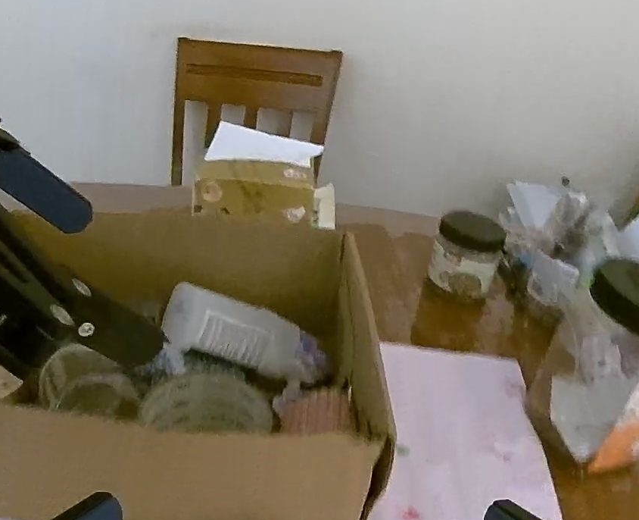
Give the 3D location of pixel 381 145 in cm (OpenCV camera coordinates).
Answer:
(15.0, -28.2, 135.3)

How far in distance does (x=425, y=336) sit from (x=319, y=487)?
27.0 centimetres

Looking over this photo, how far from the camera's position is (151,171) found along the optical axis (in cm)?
137.8

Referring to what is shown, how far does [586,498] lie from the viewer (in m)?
0.346

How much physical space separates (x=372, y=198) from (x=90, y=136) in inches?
28.68

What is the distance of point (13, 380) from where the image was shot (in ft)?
1.116

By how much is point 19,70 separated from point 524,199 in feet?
4.123

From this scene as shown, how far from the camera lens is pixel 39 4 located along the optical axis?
1.161m

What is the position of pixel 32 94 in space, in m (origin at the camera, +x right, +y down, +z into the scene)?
(-0.716, -0.454, 1.269)

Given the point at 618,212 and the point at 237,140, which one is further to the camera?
the point at 618,212

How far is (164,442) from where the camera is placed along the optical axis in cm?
22.9

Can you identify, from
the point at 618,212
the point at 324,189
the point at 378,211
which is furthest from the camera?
the point at 618,212

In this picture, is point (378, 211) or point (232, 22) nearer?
point (378, 211)

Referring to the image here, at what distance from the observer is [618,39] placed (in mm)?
1194

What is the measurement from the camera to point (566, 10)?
1.174 m

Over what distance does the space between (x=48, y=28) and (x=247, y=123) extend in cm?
56.4

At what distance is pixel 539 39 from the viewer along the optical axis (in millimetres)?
1215

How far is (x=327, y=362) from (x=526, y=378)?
7.53 inches

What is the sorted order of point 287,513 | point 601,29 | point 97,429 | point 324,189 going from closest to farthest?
point 97,429 < point 287,513 < point 324,189 < point 601,29

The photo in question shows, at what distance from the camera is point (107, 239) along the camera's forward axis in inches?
16.24

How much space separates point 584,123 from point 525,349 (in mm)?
1031

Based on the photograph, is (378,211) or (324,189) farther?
(378,211)

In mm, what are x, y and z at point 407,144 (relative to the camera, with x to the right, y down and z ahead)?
(212, -286, 1351)
